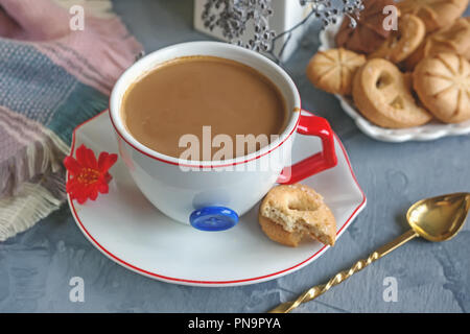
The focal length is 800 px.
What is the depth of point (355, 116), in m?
0.485
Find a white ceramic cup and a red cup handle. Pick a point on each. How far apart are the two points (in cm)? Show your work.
White ceramic cup: at (218, 175), depth ≈ 38.2 cm
Red cup handle: at (313, 160), depth ≈ 43.7 cm
Difference in the image plane ≈ 5.2 cm
Depth difference = 43.7 - 38.2 = 5.5 cm
Straight-line distance = sqrt(difference in the image plane^2 + depth difference^2) = sqrt(5.2^2 + 5.5^2) = 7.6 cm
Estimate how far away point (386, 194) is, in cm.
46.1
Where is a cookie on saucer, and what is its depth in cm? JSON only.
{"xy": [386, 96], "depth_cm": 48.5}
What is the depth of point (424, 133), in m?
0.482
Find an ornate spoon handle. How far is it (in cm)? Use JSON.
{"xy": [344, 275], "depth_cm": 41.8}
